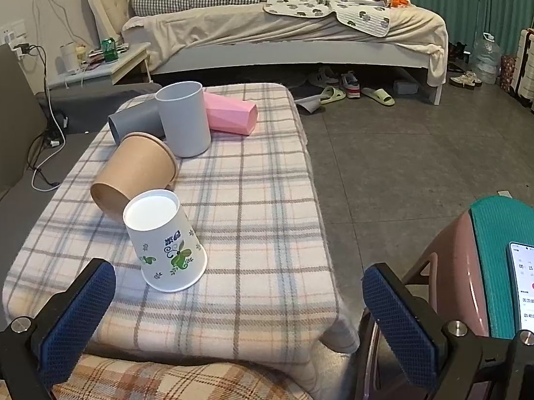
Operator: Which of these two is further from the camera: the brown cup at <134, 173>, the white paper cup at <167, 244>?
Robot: The brown cup, I'd say.
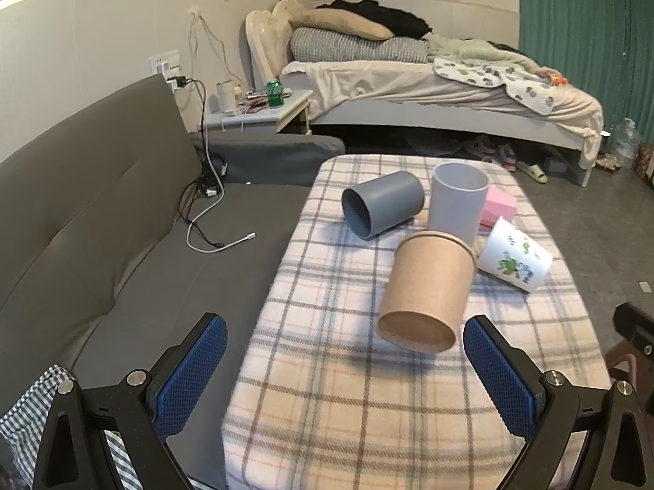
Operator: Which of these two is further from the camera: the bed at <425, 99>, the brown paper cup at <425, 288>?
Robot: The bed, I'd say.
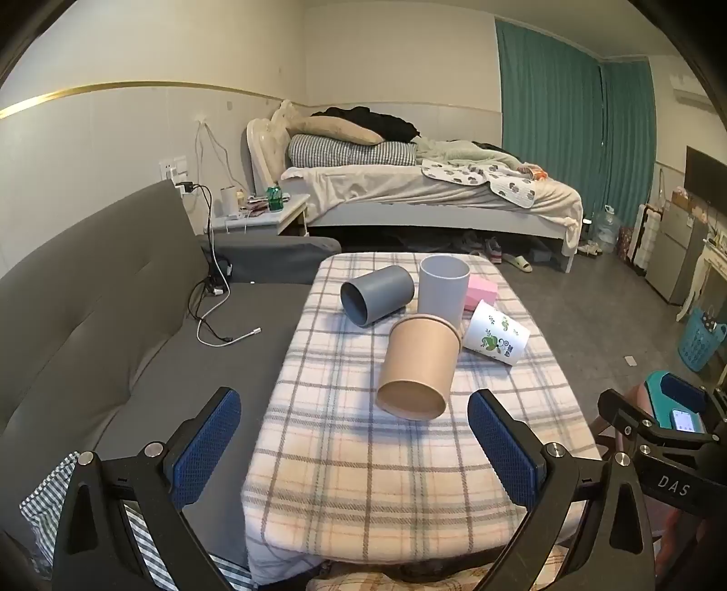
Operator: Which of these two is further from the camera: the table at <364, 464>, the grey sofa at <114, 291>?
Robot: The grey sofa, I'd say.
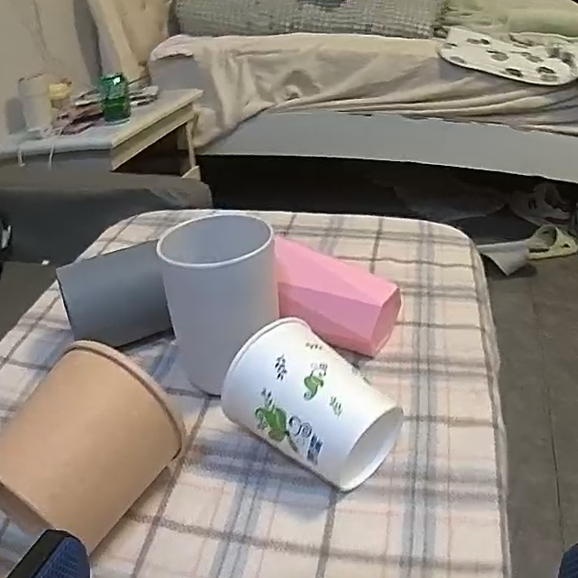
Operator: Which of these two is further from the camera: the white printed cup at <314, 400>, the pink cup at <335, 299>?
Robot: The pink cup, I'd say.
